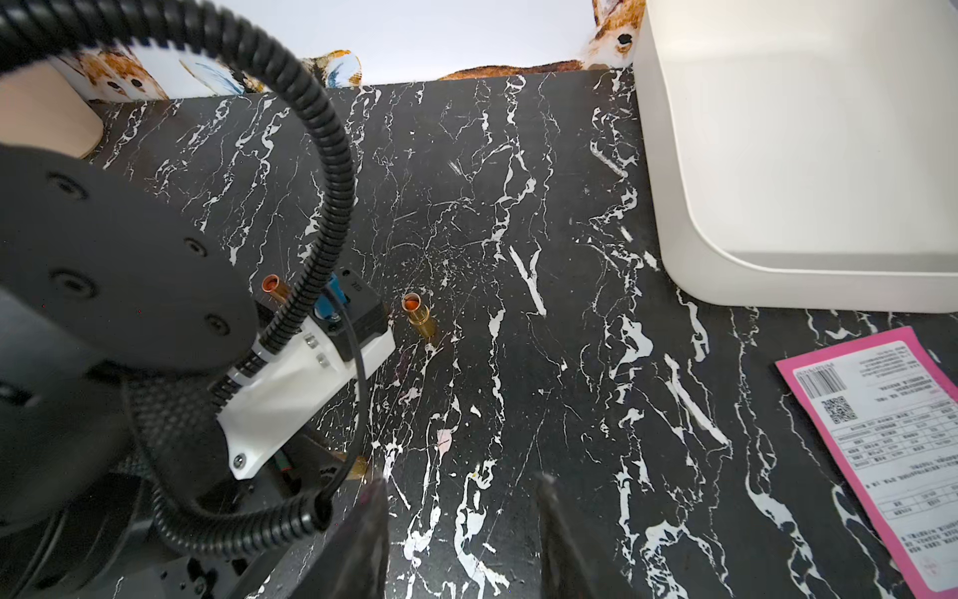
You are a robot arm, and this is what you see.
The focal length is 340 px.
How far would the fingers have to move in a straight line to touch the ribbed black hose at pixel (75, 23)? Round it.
0.12 m.
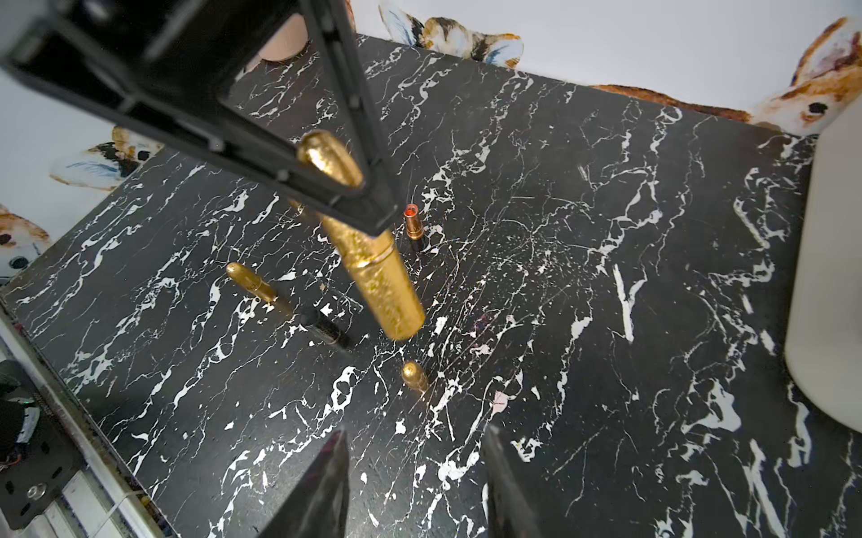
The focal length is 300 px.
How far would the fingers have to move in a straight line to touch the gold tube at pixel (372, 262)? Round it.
0.06 m.
